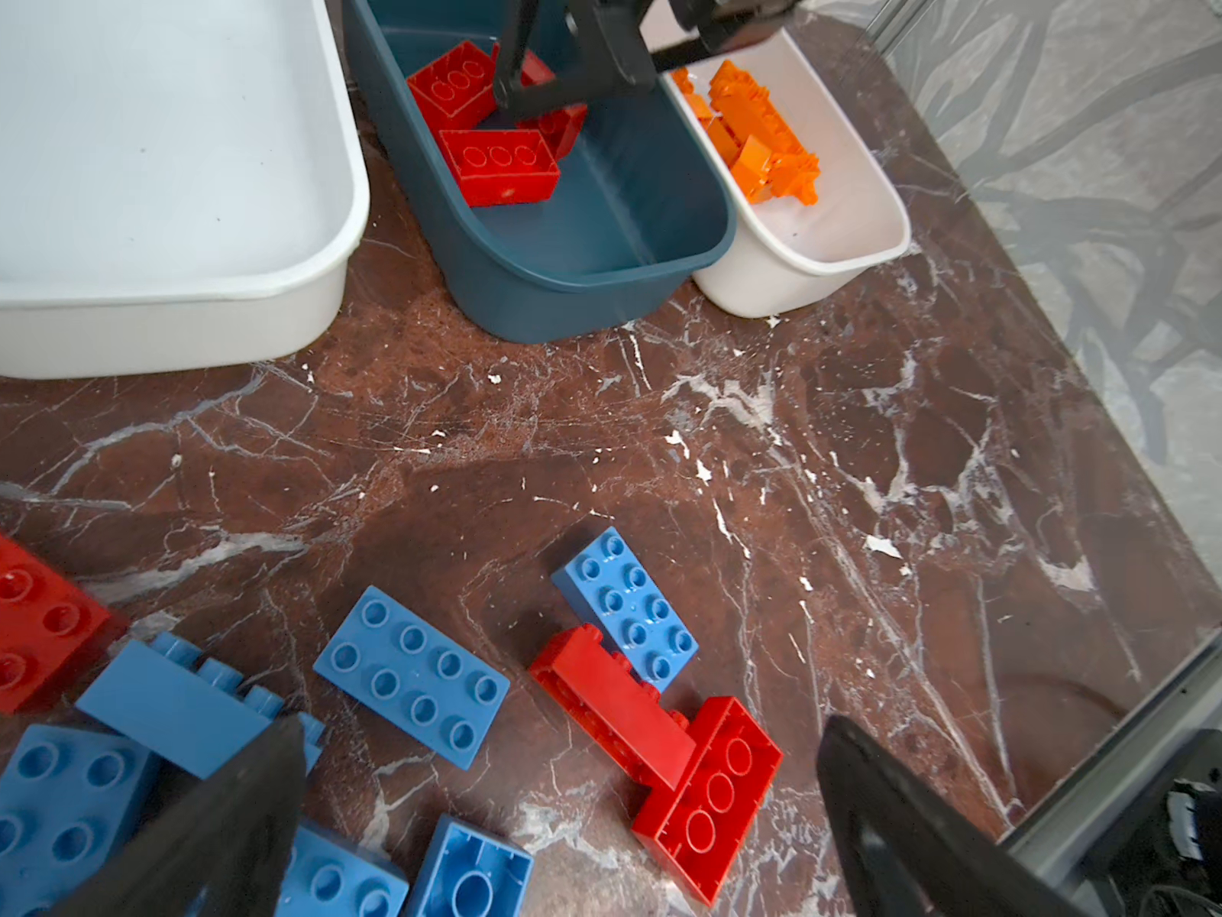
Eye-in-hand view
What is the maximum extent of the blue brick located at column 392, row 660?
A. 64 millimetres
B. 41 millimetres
A. 64 millimetres
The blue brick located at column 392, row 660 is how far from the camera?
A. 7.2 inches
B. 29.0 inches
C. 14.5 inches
A. 7.2 inches
